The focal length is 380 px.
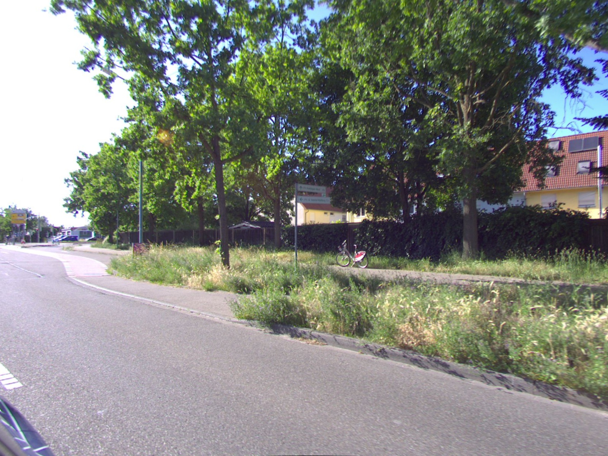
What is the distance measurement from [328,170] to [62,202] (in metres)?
42.0

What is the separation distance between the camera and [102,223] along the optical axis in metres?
48.4

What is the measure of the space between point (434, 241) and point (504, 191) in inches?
153

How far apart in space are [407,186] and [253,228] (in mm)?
13616

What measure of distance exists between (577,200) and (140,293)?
116 ft

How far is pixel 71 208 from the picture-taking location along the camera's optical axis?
46962 millimetres

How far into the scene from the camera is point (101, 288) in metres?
12.2

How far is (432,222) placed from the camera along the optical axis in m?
19.5

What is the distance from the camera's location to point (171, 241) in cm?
4076

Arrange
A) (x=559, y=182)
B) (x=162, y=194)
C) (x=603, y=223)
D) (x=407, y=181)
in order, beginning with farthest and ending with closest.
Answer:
(x=559, y=182), (x=162, y=194), (x=407, y=181), (x=603, y=223)

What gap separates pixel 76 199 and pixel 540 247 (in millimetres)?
49078

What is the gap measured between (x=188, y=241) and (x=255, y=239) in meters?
11.7

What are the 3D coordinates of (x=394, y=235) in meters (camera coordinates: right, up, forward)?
(5.02, -0.40, 20.95)

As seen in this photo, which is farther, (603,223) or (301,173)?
(301,173)

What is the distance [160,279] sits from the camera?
41.9 feet

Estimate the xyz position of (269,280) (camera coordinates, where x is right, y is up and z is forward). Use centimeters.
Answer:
(-91, -136, 1009)

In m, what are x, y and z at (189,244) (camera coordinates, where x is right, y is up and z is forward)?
(-10.75, -1.49, 35.97)

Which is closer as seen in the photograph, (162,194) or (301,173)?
(301,173)

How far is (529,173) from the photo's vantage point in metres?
15.9

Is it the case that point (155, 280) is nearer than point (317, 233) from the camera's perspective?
Yes

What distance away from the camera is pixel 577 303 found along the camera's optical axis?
5.69 m

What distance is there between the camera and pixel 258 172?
985 inches

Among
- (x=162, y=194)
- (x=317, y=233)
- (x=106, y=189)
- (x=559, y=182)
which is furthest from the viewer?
(x=106, y=189)
